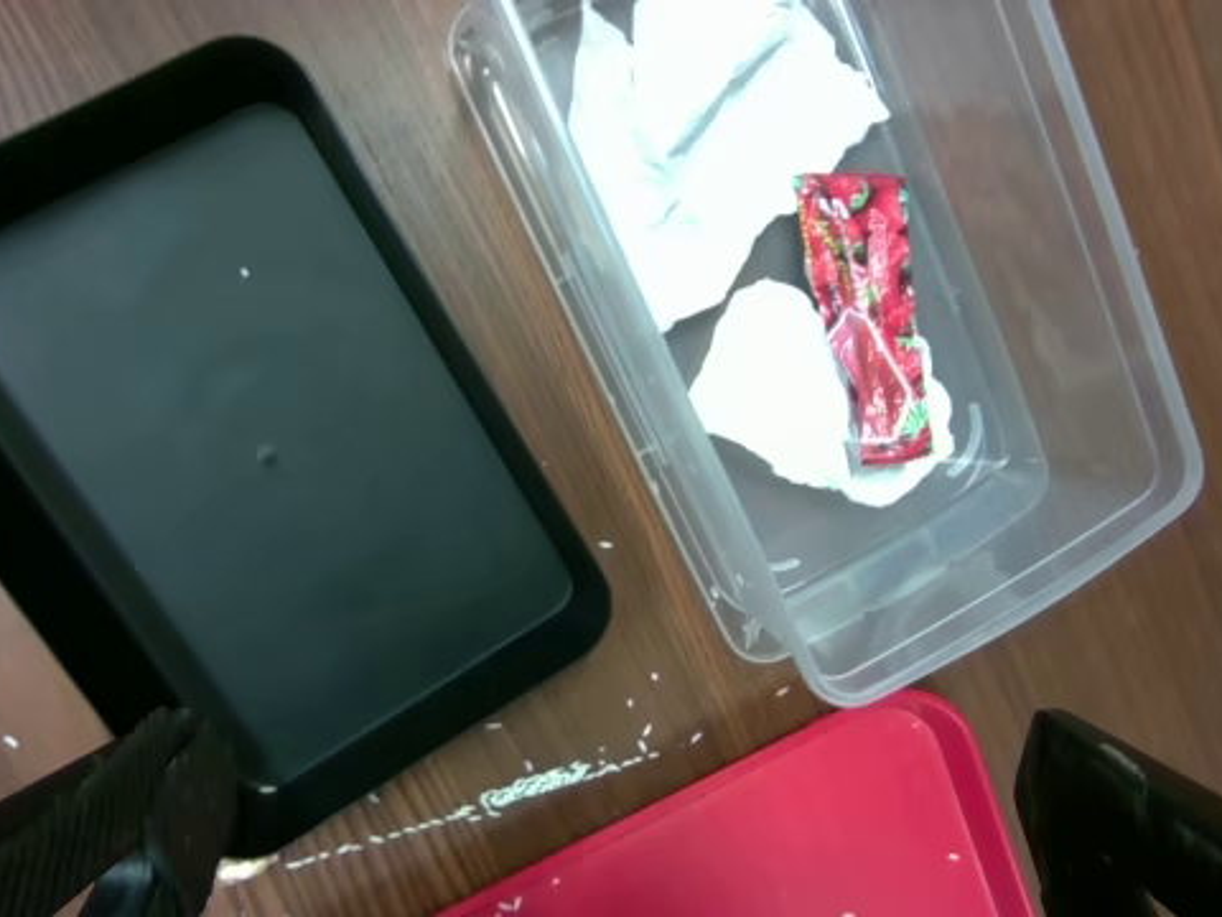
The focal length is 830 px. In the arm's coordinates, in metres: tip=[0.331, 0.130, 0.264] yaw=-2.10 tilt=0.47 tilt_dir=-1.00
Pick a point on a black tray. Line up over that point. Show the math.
Black tray: pixel (128, 319)
Going straight down, the gripper lands at: (479, 509)
Offset right in the image ≈ -0.140 m
Offset up in the image ≈ 0.077 m
Image right, in the arm's axes = (cos(yaw), sin(yaw)) = (cos(-2.10), sin(-2.10)) = (-0.505, -0.863)
Image up, in the arm's axes = (-sin(yaw), cos(yaw)) = (0.863, -0.505)
Move = offset right × image right + offset up × image up = -0.140 × (-0.505, -0.863) + 0.077 × (0.863, -0.505) = (0.137, 0.082) m
Goal = tip + move = (0.331, 0.130) + (0.137, 0.082) = (0.468, 0.212) m
Distance to move = √(0.137² + 0.082²) = 0.160 m
Lined up before moving (within 0.02 m)? 0.160 ≥ 0.02, so no
